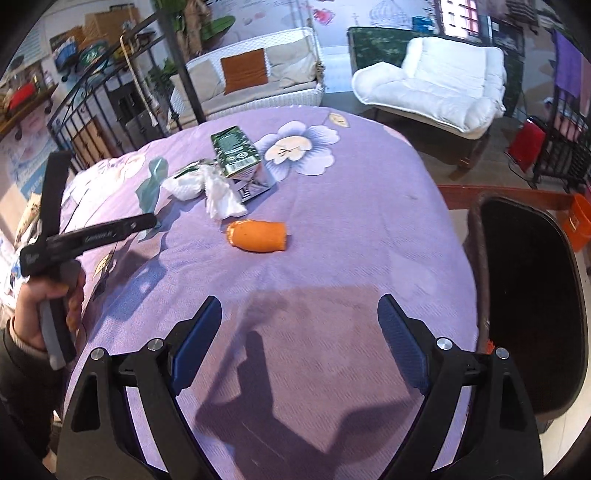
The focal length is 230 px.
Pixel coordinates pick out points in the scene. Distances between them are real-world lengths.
Query: Say how far the spot at pixel (219, 257) is from the spot at pixel (170, 327). Reply in plain English.
Result: Straight-line distance, the spot at pixel (219, 257) to the spot at pixel (170, 327): 8 cm.
Query: how far is the spot at pixel (149, 154) from the spot at pixel (130, 248) in real life
Use a full sentence.
Result: Measured point to point, the spot at pixel (130, 248) and the spot at pixel (149, 154) are 32 cm apart.
Query: ok so the spot at pixel (451, 266) and the spot at pixel (130, 248), which one is further away from the camera in this shot
Use a full sentence.
Result: Out of the spot at pixel (451, 266) and the spot at pixel (130, 248), the one further from the camera is the spot at pixel (130, 248).
